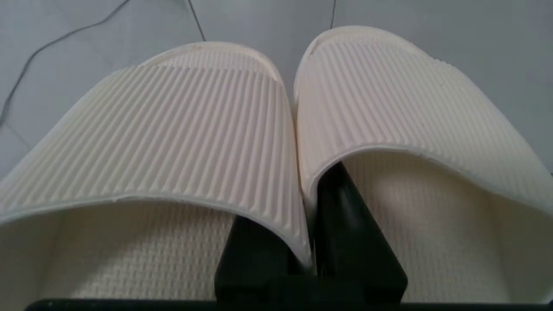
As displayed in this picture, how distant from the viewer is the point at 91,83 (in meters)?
0.90

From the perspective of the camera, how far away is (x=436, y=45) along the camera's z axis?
403 mm

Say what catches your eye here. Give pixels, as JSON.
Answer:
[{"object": "white slippers", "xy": [199, 130]}]
